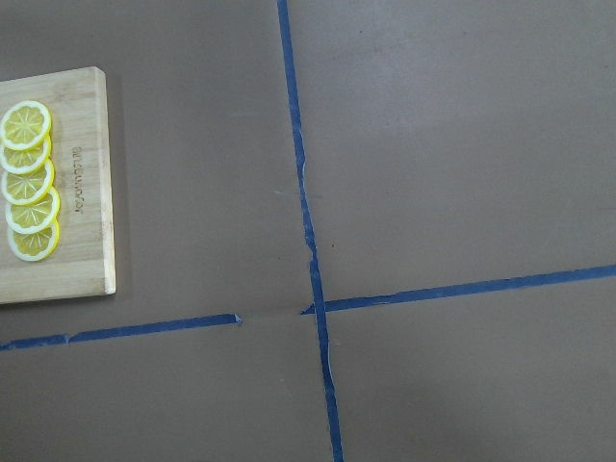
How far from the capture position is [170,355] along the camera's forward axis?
45.0 cm

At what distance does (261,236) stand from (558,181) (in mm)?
286

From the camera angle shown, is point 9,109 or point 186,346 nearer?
point 186,346

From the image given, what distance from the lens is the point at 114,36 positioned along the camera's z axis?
0.489 m

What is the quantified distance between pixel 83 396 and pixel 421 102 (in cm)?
45.4

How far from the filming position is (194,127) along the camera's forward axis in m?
0.466

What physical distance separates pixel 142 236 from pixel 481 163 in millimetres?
347

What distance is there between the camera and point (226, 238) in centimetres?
45.2

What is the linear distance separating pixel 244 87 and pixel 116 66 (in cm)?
14.8

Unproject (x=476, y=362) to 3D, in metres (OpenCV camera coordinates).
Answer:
(0.154, 0.122, 0.409)

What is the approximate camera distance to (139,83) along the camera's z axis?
48.0cm

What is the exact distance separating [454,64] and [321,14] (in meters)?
0.143

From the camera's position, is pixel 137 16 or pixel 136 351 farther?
pixel 137 16

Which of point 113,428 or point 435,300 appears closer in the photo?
point 435,300

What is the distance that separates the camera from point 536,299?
1.331ft

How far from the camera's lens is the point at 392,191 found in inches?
17.01

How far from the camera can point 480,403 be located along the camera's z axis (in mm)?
405

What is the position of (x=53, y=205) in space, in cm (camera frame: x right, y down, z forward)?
(-26.3, -2.5, 45.6)

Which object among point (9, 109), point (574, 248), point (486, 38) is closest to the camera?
point (574, 248)

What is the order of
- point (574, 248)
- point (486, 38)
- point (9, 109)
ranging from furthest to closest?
point (9, 109), point (486, 38), point (574, 248)

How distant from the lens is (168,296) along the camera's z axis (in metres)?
0.455

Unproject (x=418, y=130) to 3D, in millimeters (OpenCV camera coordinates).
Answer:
(106, -97, 433)

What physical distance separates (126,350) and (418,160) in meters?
0.351
